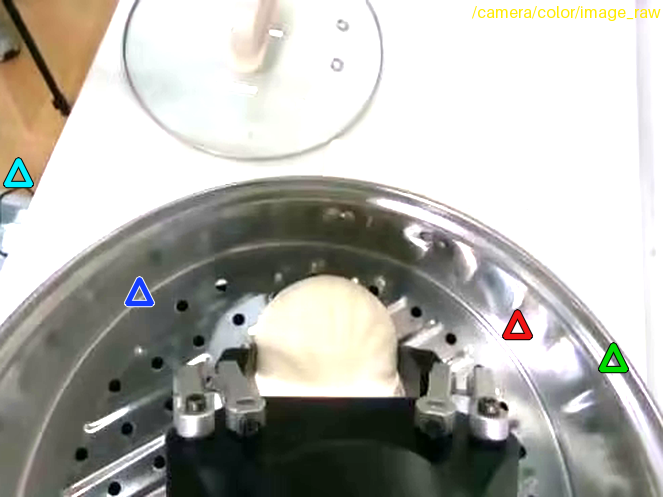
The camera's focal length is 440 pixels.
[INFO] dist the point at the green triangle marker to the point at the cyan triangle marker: 141.3 centimeters
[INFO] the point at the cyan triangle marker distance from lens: 116.9 centimeters
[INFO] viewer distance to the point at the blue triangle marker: 23.2 centimeters
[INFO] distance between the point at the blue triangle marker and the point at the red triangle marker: 20.0 centimeters
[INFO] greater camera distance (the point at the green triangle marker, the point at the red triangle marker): the point at the red triangle marker
